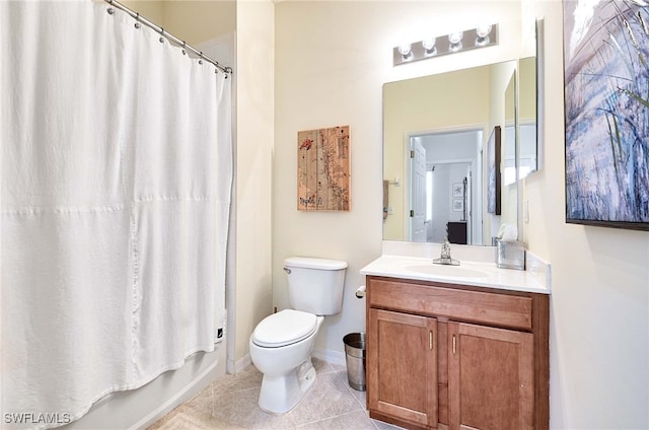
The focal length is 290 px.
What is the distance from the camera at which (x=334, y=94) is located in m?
2.16

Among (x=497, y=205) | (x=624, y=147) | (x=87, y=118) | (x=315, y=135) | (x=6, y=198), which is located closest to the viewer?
(x=624, y=147)

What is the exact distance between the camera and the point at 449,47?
1.85 meters

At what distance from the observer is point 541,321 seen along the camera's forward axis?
1.21 metres

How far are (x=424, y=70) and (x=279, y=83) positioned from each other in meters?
1.14

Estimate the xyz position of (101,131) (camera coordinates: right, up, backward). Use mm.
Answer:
(-989, 372, -1275)

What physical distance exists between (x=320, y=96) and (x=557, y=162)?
161 cm

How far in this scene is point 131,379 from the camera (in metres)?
1.37

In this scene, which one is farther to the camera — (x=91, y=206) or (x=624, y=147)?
(x=91, y=206)

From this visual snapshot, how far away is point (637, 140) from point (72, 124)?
1755 mm

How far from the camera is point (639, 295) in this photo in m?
0.59

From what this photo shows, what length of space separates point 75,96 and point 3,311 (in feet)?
2.78

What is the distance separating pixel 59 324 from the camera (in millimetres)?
1124

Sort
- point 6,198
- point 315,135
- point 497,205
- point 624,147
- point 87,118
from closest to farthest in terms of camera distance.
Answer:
point 624,147 → point 6,198 → point 87,118 → point 497,205 → point 315,135

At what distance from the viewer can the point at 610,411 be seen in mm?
691

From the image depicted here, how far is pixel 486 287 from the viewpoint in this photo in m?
1.30

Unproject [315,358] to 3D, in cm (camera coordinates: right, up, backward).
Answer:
(-7, -111, -223)

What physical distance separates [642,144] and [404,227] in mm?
1444

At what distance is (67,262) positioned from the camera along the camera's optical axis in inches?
44.9

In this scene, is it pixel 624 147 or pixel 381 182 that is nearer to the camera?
pixel 624 147

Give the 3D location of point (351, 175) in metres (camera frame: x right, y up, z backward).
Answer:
(0.20, 0.29, -2.12)

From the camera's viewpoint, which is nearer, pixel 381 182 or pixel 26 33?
pixel 26 33

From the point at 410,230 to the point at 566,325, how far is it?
1032 mm
